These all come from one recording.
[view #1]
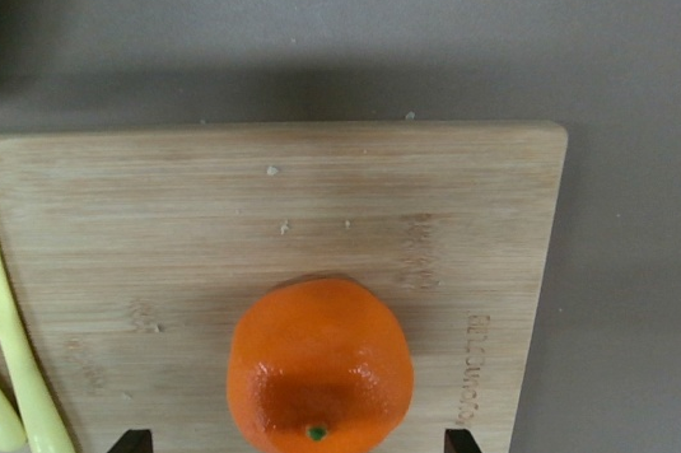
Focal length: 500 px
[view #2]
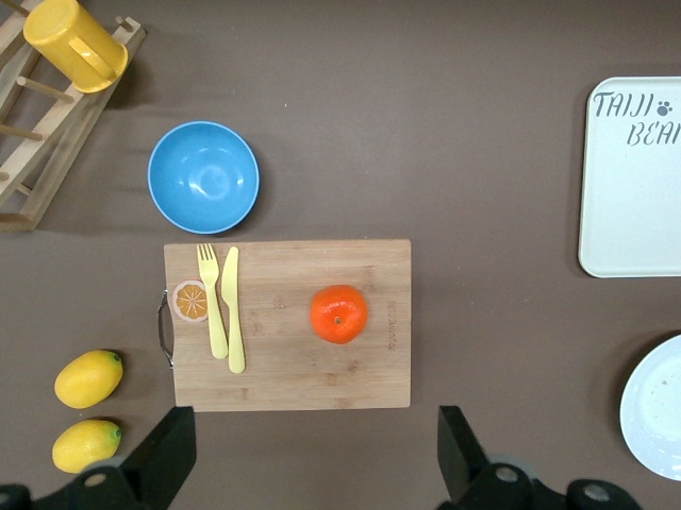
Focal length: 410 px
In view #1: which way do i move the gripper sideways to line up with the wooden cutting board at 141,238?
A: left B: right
A: left
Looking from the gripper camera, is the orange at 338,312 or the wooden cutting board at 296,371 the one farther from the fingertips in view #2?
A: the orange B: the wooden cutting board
B: the wooden cutting board
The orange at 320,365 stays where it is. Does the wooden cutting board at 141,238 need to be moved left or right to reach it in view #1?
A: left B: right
B: right
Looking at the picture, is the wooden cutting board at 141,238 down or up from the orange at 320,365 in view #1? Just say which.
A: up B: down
A: up
